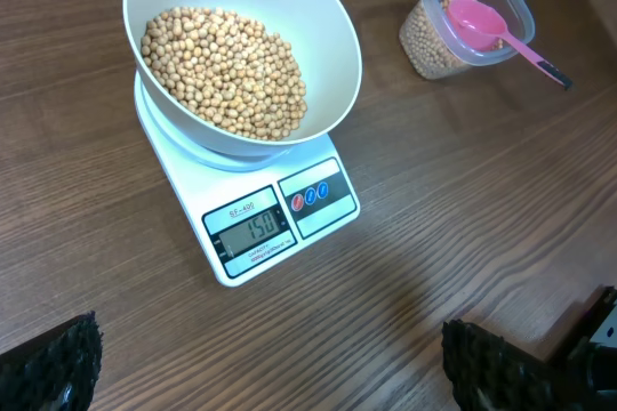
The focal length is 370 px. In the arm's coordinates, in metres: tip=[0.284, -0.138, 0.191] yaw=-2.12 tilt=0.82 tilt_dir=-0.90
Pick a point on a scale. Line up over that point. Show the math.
Scale: pixel (263, 203)
Spot straight below the gripper: (184, 325)
Gap right in the image ≈ 0.054 m
Gap up in the image ≈ 0.096 m
Image right, in the arm's axes = (cos(yaw), sin(yaw)) = (cos(-2.12), sin(-2.12)) = (-0.522, -0.853)
Image up, in the arm's axes = (-sin(yaw), cos(yaw)) = (0.853, -0.522)
Move = gap right * image right + gap up * image up = 0.054 * (-0.522, -0.853) + 0.096 * (0.853, -0.522) = (0.054, -0.096) m
Target = tip + move = (0.284, -0.138) + (0.054, -0.096) = (0.338, -0.234) m
Length of the move = sqrt(0.054^2 + (-0.096)^2) = 0.110 m
Lined up to begin with (within 0.02 m)? 0.110 >= 0.02, so no
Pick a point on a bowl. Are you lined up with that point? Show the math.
Bowl: pixel (311, 23)
Spot straight below the gripper: (184, 325)
Gap right in the image ≈ 0.073 m
Gap up in the image ≈ 0.237 m
Image right, in the arm's axes = (cos(yaw), sin(yaw)) = (cos(-2.12), sin(-2.12)) = (-0.522, -0.853)
Image up, in the arm's axes = (-sin(yaw), cos(yaw)) = (0.853, -0.522)
Move = gap right * image right + gap up * image up = 0.073 * (-0.522, -0.853) + 0.237 * (0.853, -0.522) = (0.164, -0.186) m
Target = tip + move = (0.284, -0.138) + (0.164, -0.186) = (0.448, -0.324) m
Length of the move = sqrt(0.164^2 + (-0.186)^2) = 0.248 m
Lined up (within 0.02 m)? 0.248 >= 0.02, so no
